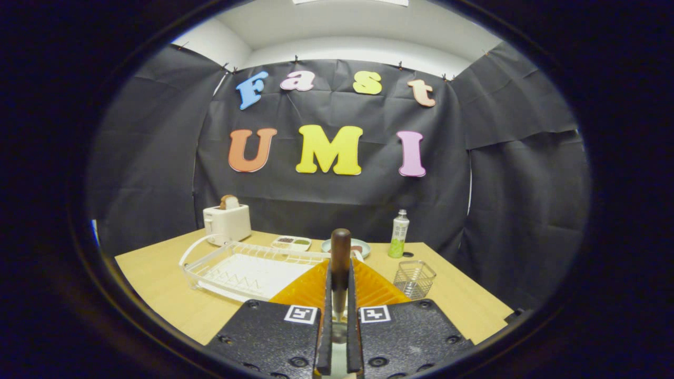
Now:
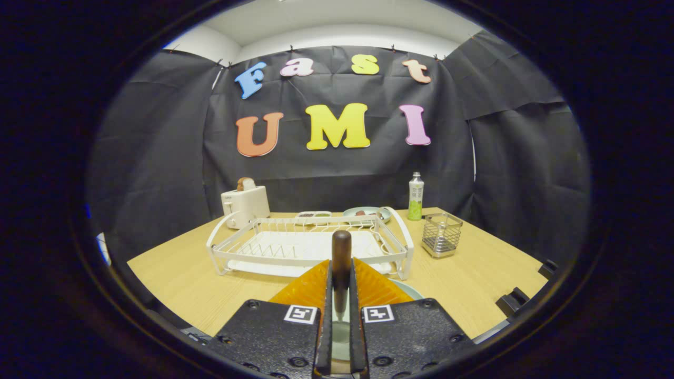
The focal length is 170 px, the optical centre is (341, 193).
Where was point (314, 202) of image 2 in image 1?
[297, 226]
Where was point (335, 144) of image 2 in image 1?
[324, 169]
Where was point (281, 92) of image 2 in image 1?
[278, 107]
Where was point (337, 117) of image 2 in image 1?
[330, 140]
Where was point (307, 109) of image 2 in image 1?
[301, 129]
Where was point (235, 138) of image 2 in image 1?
[227, 150]
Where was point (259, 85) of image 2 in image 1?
[258, 96]
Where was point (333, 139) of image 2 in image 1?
[323, 164]
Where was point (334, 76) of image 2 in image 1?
[333, 93]
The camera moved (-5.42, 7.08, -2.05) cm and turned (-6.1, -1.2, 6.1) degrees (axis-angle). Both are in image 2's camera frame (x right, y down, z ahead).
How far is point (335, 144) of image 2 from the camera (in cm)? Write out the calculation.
In image 1: (324, 169)
Lens distortion: too large to triangulate
Depth ≈ 85.4 cm
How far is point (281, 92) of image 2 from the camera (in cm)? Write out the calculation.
In image 1: (278, 107)
Lens distortion: too large to triangulate
Depth ≈ 78.0 cm
